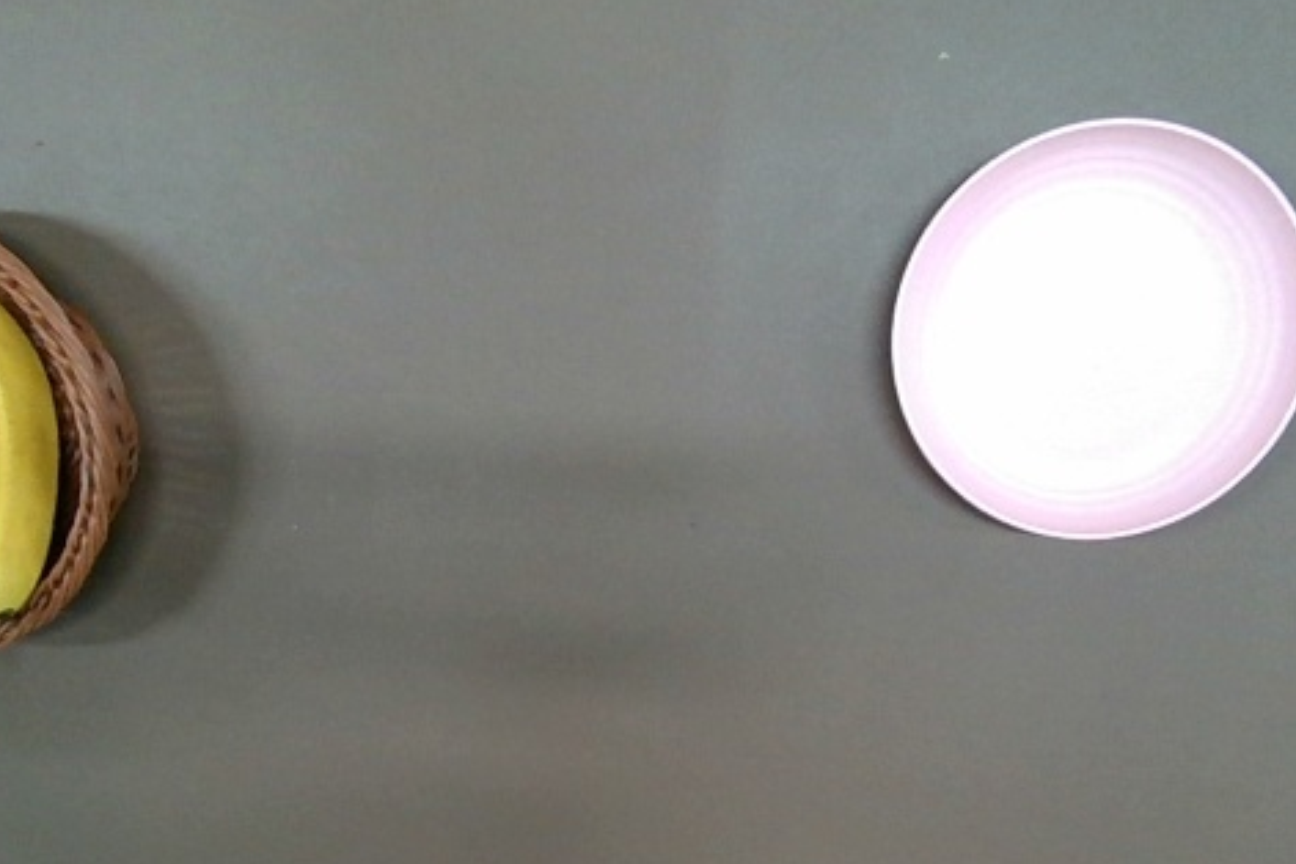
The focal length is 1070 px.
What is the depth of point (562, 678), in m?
0.614
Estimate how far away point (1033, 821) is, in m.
0.596
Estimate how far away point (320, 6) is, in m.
0.540
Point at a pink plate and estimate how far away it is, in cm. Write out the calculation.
Location: (1104, 306)
Opposite edges: (963, 186), (1247, 470)
Apparent size = sqrt((1247 - 963)**2 + (470 - 186)**2) = 402 px
Actual size ~ 19.5 cm
Depth = focal length * actual size / apparent size = 1070 * 19.5 / 402 = 51.9 cm
